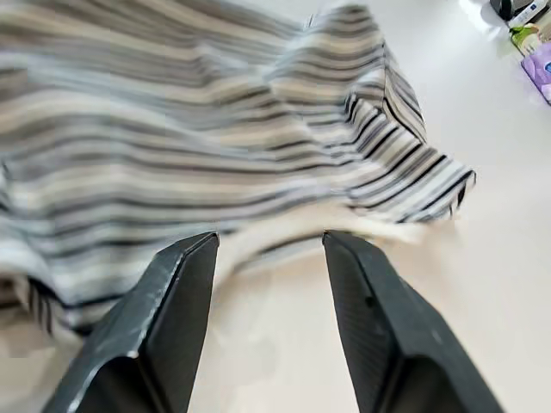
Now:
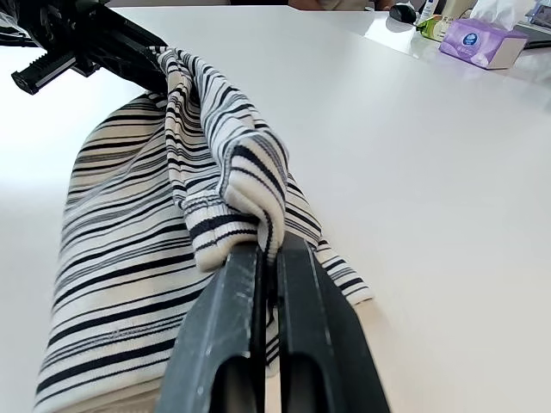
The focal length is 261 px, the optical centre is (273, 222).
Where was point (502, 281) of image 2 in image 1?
[526, 280]
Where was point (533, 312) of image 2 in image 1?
[538, 310]
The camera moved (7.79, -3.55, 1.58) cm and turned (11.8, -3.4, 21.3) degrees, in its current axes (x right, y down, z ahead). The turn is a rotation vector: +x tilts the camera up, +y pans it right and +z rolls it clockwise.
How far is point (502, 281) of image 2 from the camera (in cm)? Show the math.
Match in image 1: (526, 280)
Lens distortion: small
Corrected for the turn = (526, 280) rotated by (-11.8, 3.4, -21.3) degrees = (581, 232)
Parallax in x = 581 - 502 = 79 px
Pixels from centre = 581 - 273 = 308 px
Depth = (focal length · move right - pixels from centre · move ahead) / parallax = (261 · 7.79 - 308 · 1.58) / 79 = (2033.19 - 486.64) / 79 = 1546.55 / 79 = 19.6 cm
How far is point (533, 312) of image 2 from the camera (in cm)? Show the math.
Match in image 1: (538, 310)
Lens distortion: small
Corrected for the turn = (538, 310) rotated by (-11.8, 3.4, -21.3) degrees = (614, 258)
Parallax in x = 614 - 533 = 81 px
Pixels from centre = 614 - 273 = 341 px
Depth = (focal length · move right - pixels from centre · move ahead) / parallax = (261 · 7.79 - 341 · 1.58) / 81 = (2033.19 - 538.78) / 81 = 1494.41 / 81 = 18.4 cm
